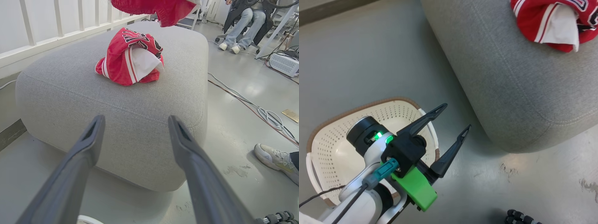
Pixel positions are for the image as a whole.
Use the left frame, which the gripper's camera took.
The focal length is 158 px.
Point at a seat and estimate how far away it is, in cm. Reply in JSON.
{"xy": [118, 106], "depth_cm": 35.6}
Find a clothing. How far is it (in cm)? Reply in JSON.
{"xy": [131, 58], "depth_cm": 36.6}
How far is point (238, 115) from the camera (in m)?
0.956
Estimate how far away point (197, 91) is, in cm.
42.9
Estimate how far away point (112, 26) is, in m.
1.357
